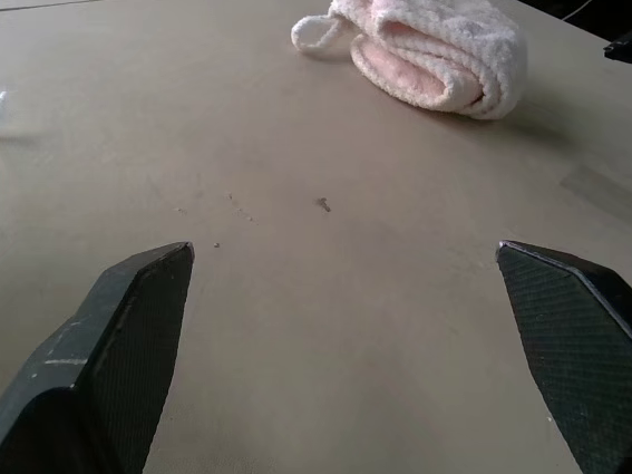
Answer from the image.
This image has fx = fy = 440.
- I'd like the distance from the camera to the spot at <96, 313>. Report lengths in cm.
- 6.5cm.
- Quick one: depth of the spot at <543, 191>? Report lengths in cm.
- 26.4cm.
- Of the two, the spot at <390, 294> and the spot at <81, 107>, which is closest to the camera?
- The spot at <390, 294>.
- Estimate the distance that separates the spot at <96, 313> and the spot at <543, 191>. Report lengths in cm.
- 26.4cm.
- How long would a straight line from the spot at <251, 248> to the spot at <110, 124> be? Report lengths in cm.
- 9.8cm.
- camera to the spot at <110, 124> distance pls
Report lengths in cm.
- 20.6cm.
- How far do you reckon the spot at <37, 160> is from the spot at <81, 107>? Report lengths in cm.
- 4.3cm.
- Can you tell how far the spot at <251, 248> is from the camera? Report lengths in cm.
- 17.5cm.
